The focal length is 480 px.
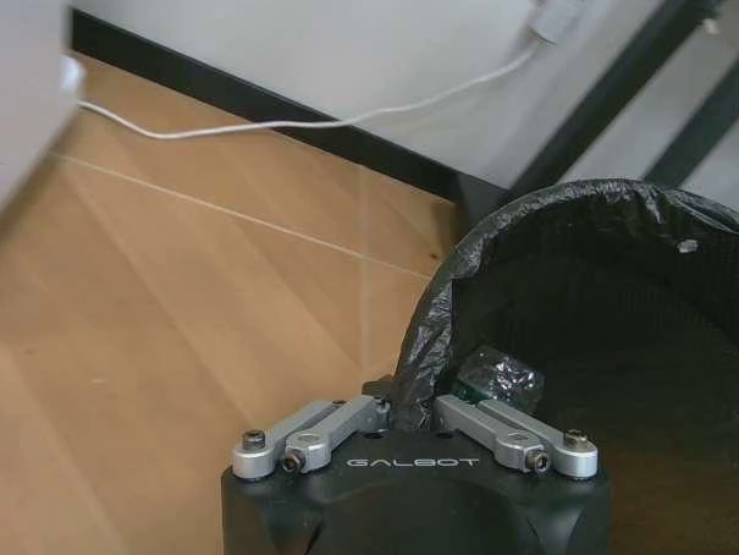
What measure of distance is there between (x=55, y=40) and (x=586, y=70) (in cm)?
70.9

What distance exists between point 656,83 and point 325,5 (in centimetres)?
53.8

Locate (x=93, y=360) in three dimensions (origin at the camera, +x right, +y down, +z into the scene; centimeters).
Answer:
(-24.9, 7.4, 43.3)

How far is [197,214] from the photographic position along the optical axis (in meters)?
0.606

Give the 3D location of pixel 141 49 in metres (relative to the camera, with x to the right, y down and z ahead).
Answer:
(-0.337, -0.337, 0.708)

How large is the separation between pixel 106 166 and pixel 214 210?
136mm

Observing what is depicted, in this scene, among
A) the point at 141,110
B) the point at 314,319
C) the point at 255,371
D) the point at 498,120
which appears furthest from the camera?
the point at 498,120

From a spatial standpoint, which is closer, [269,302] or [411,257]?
[269,302]

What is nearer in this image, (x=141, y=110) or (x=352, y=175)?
(x=141, y=110)

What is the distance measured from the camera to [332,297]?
2.029ft

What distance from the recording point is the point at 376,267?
0.696m

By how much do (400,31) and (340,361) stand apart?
0.488 metres

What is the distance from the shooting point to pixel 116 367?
438 mm

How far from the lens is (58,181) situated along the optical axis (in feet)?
1.778

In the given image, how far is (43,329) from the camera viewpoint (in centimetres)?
43.1

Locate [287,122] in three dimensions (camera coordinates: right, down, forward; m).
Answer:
(-0.132, -0.250, 0.778)

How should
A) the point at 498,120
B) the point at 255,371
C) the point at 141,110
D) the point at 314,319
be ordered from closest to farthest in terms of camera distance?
the point at 255,371
the point at 314,319
the point at 141,110
the point at 498,120

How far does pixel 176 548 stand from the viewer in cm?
37.0

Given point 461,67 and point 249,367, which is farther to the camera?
point 461,67

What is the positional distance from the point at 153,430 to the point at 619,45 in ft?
2.654

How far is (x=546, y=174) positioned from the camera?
0.721 metres

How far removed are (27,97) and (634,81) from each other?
67.6 centimetres

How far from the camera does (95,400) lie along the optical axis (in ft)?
1.353
